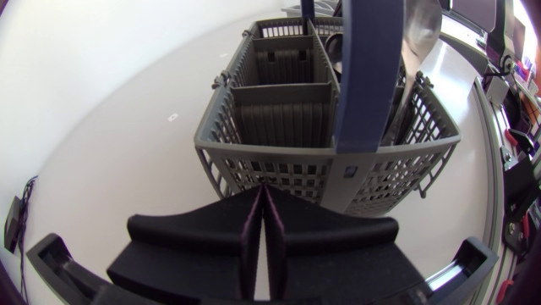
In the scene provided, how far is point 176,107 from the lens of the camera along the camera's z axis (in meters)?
0.33

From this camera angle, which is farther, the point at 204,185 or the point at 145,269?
the point at 204,185

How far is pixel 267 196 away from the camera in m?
0.08

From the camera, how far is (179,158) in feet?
0.80

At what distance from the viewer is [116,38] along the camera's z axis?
40.9cm

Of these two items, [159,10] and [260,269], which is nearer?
[260,269]

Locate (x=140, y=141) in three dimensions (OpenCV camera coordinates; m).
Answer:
(-0.208, 0.006, 0.281)

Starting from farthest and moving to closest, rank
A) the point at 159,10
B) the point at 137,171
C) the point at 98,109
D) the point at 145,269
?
the point at 159,10 → the point at 98,109 → the point at 137,171 → the point at 145,269

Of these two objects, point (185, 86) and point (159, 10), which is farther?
point (159, 10)

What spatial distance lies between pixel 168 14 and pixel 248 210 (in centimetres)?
70.7

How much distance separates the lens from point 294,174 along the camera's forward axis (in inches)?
4.54

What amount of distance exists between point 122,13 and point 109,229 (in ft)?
1.96

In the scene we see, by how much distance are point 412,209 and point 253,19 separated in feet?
2.64

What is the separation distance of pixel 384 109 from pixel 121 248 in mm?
286

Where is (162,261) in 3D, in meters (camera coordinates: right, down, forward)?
(-0.023, 0.028, 0.033)

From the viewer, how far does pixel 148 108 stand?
0.35m

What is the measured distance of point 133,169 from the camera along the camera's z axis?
0.24 meters

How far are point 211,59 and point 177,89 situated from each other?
5.14 inches

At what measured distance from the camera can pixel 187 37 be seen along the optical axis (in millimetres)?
605

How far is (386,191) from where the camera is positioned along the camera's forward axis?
12.9 centimetres

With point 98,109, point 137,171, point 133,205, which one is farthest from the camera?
point 98,109

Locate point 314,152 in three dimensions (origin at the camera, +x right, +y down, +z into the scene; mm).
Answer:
(27, 8, 97)

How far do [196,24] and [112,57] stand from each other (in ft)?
1.09
